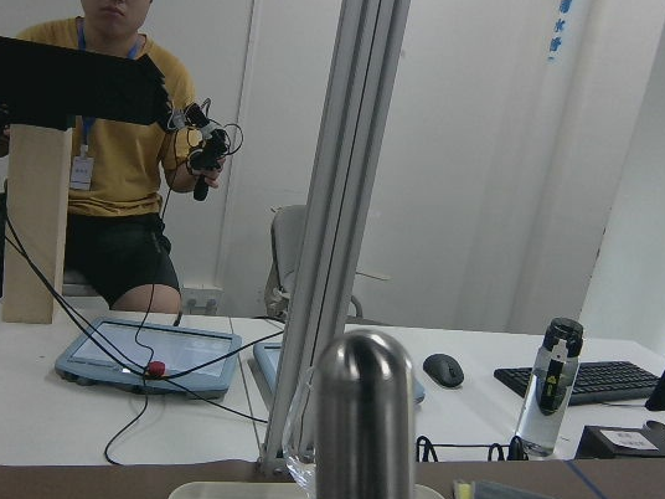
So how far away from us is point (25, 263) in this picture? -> Around 1.14 m.
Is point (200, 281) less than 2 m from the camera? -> No.
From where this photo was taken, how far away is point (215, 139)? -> Around 1.22 m.
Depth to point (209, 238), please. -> Around 2.62 m.
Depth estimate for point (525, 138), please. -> Around 2.67 m.
